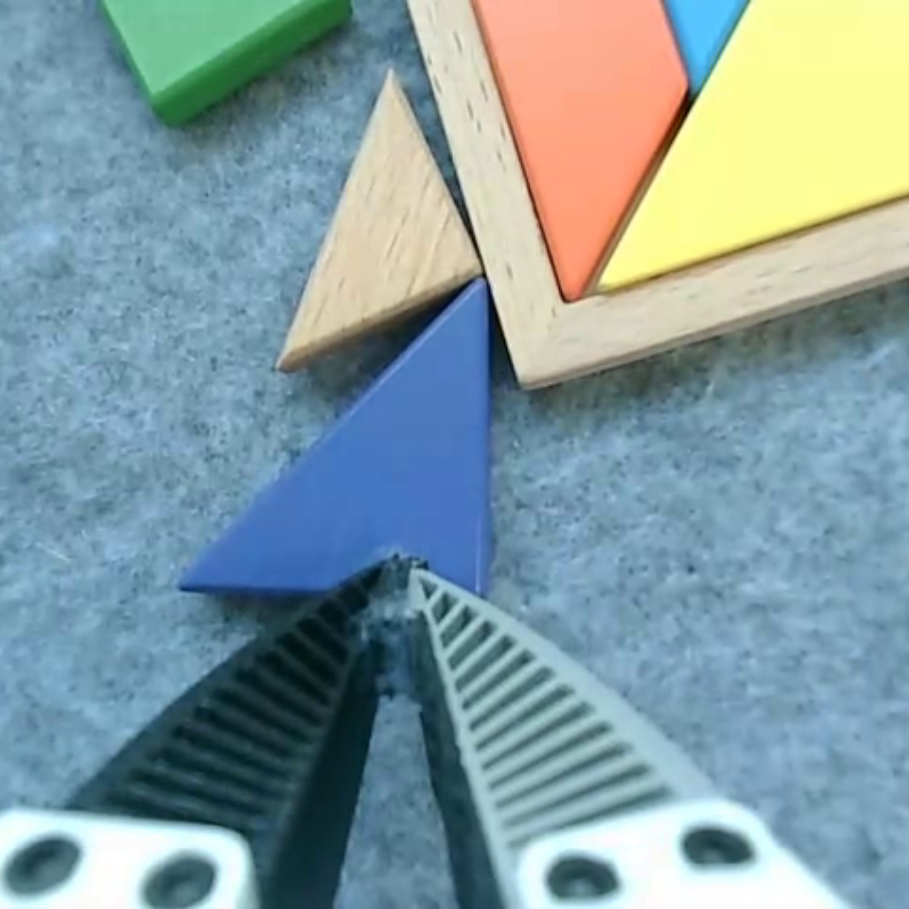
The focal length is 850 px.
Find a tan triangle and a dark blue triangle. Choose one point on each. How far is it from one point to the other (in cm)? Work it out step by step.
Tan triangle: pixel (396, 250), depth ≈ 12.5 cm
Dark blue triangle: pixel (392, 483), depth ≈ 12.2 cm
Gap in the image plane ≈ 3.4 cm
Depth gap = 12.5 − 12.2 = 0.3 cm
Straight-line distance = √(gap in the image plane² + depth gap²) = √(3.4² + 0.3²) = 3.4 cm
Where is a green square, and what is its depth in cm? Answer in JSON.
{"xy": [192, 48], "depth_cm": 13.1}
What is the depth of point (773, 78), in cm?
11.7
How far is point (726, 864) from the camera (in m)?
0.072
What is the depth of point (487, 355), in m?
0.123
